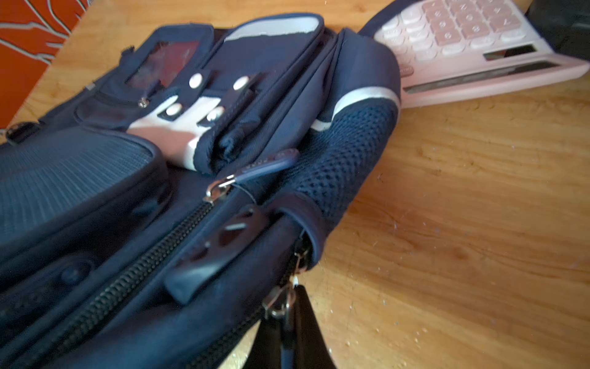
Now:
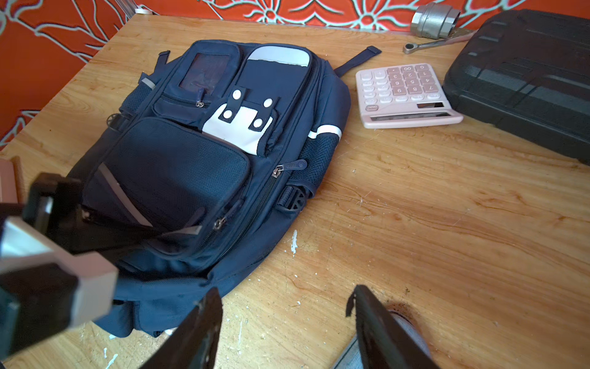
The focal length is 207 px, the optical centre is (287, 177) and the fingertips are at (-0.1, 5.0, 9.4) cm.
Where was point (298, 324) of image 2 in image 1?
out of view
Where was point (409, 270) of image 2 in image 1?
[492, 353]
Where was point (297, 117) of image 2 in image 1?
[291, 97]
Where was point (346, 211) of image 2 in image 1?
[372, 245]
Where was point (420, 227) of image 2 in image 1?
[505, 271]
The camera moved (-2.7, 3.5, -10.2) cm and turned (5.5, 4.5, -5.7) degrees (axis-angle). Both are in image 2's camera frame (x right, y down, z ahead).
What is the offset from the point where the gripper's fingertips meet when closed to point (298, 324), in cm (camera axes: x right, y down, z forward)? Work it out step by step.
Same point in image 1: out of view, so can't triangulate
Depth ≈ 23.7 cm
Right of the camera ≈ 1.2 cm
Down from the camera ≈ 15.8 cm
From the fingertips = (right, down, depth) − fingertips = (1.2, 15.8, 23.7) − (-0.1, 5.0, 9.4) = (1.3, 10.8, 14.3) cm
Between the fingers? no
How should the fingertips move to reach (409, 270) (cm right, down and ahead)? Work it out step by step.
Same point in image 1: (492, 353)
Lens distortion: small
Corrected for the turn = (492, 353) rotated by (-5.5, -4.5, 5.7) degrees = (460, 396)
Disparity in y = 396 − 270 = 126 px
Pixels from centre = 396 − 177 = 219 px
Depth = (focal length × move down − pixels from centre × move ahead) / disparity = (207 × 3.5 − 219 × (-10.2)) / 126 = (724.5 − (-2233.8)) / 126 = 2958.3 / 126 = 23.5 cm
Right of the camera ≈ 13.9 cm
Down from the camera ≈ 9.9 cm
From the fingertips = (right, down, depth) − fingertips = (13.9, 9.9, 23.5) − (-0.1, 5.0, 9.4) = (14.0, 4.9, 14.1) cm
Between the fingers? no
